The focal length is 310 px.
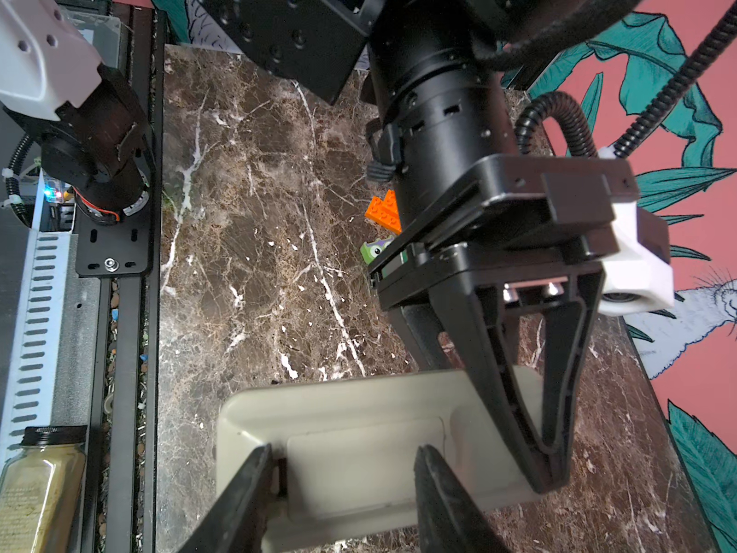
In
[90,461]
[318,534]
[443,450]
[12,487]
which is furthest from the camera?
[90,461]

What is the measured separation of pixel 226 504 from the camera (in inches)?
2.53

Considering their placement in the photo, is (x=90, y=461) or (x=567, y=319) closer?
(x=567, y=319)

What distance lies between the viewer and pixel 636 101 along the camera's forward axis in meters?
0.580

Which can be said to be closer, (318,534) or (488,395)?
(318,534)

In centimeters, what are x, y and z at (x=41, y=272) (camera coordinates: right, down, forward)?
(-35.1, -0.4, 30.2)

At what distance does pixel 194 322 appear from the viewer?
33.9cm

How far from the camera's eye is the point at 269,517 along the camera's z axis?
0.085 metres

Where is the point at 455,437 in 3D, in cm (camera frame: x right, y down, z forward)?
(3.1, 5.5, 11.5)

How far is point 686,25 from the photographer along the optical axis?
1.719 ft

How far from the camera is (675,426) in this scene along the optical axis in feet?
1.779

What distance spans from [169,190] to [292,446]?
403 millimetres

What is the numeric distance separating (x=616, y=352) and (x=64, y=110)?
744 millimetres

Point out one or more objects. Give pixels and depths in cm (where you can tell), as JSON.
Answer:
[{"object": "green owl-faced block", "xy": [374, 250]}, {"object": "orange brick", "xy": [383, 213], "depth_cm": 46.5}, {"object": "beige tray", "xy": [363, 445], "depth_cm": 10.0}]

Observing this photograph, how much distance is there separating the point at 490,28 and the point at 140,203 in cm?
38.9

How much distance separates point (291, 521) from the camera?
88 mm

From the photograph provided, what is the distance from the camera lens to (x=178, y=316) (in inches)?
13.21

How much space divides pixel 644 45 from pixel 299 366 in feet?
2.418
